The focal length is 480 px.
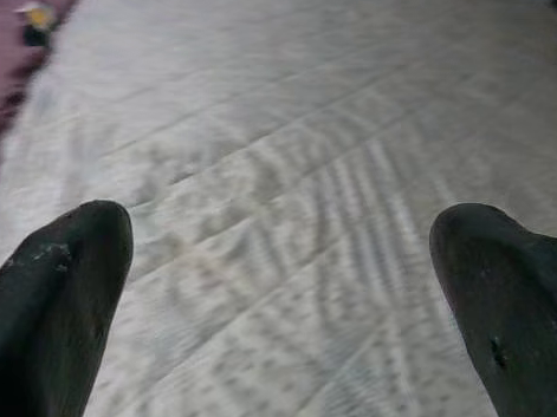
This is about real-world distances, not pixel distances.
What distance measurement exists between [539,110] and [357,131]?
15.68 inches

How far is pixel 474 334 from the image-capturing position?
8.8 centimetres

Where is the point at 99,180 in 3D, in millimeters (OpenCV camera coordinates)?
(-212, -33, 562)

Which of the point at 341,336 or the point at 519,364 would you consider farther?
the point at 341,336

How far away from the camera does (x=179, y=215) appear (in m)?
0.54

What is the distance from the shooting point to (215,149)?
0.64 metres

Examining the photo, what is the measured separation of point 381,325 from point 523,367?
1.392 feet

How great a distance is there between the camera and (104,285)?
0.09 metres

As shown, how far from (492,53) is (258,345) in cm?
90.4

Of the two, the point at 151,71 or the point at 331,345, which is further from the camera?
the point at 151,71

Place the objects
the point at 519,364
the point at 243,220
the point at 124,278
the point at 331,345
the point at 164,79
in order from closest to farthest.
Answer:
the point at 519,364, the point at 124,278, the point at 331,345, the point at 243,220, the point at 164,79

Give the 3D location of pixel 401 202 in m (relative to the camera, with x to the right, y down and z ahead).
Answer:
(0.157, -0.007, 0.628)

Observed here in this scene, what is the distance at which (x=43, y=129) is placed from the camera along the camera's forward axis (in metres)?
0.61

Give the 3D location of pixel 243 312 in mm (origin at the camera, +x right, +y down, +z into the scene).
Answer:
(-35, 100, 465)

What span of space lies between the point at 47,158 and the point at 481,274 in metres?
0.59

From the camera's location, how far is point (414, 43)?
102.7 centimetres

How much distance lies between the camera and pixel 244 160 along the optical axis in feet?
2.09

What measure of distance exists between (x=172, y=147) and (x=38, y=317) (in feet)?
1.93

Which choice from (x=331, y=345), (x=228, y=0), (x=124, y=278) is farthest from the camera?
(x=228, y=0)

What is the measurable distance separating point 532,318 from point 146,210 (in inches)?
19.92

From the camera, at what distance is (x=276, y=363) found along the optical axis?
1.420ft

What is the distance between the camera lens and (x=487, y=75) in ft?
3.18

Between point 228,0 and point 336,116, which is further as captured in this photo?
point 228,0
